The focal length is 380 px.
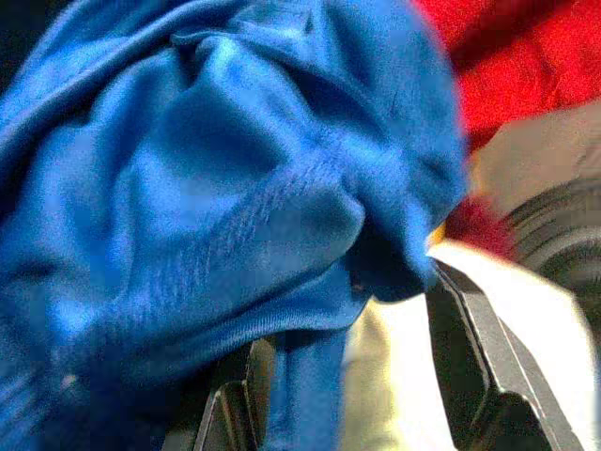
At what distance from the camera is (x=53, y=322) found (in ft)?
0.214

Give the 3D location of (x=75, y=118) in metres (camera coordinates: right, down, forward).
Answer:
(-0.049, -0.023, 0.083)

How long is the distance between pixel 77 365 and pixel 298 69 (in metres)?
0.069

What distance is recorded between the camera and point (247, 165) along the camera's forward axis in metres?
0.070

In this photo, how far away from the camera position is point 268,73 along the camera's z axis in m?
0.078

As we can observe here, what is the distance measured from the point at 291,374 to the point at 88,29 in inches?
3.85

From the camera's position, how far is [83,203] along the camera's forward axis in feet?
0.247

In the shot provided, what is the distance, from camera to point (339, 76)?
0.078 m

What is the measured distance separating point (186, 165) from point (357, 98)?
0.037 metres

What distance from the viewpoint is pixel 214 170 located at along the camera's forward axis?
0.073 meters

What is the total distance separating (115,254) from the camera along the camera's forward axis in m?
0.071

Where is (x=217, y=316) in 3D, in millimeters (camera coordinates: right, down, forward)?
(-14, 15, 64)

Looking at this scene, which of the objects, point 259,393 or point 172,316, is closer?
point 172,316

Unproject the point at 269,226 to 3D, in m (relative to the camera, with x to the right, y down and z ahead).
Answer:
(-0.006, 0.000, 0.063)

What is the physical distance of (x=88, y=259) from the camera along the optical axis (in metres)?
0.069

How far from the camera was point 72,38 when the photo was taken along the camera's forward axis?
9.0 cm

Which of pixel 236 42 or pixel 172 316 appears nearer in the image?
pixel 172 316

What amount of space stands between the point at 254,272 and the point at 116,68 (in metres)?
0.055

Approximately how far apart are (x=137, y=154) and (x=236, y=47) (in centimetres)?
3.1
